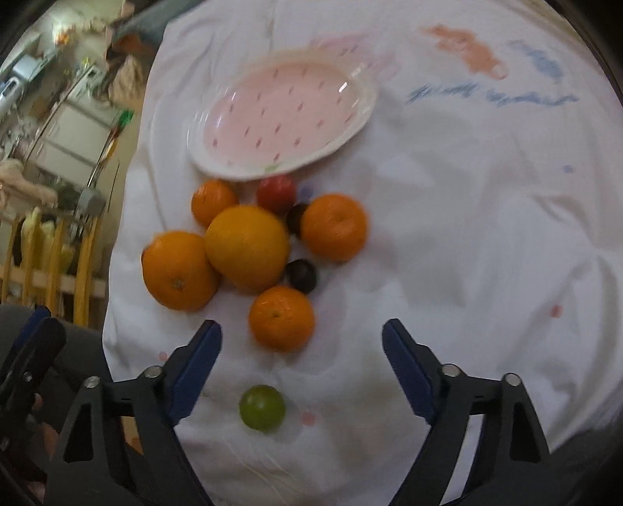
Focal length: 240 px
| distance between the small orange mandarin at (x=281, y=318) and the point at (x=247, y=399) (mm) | 61 |
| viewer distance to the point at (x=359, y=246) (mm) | 150 |
